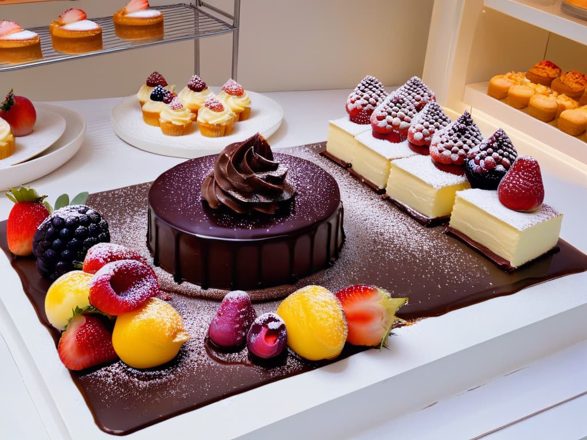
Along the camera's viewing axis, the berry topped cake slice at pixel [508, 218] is 673 mm out.
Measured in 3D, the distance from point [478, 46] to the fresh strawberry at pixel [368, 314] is 452 mm.
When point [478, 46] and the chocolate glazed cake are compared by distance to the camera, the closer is the chocolate glazed cake.
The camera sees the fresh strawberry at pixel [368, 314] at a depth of 588 mm.
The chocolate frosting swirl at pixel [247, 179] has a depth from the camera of 645 mm.
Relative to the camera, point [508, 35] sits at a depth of 971 mm.
